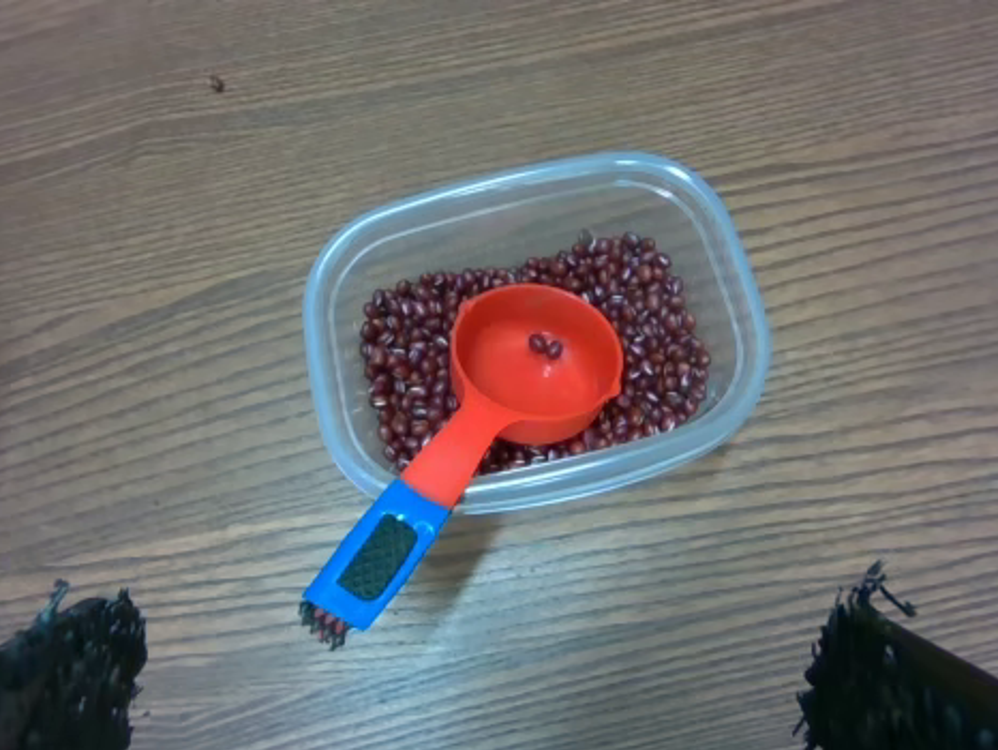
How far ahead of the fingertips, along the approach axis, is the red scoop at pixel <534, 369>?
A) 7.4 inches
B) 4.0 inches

A) 7.4 inches

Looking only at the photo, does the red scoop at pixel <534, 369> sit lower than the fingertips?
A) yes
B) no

B) no

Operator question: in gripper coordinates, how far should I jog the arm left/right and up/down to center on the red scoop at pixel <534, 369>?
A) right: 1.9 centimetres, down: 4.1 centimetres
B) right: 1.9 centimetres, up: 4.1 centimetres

A) right: 1.9 centimetres, down: 4.1 centimetres

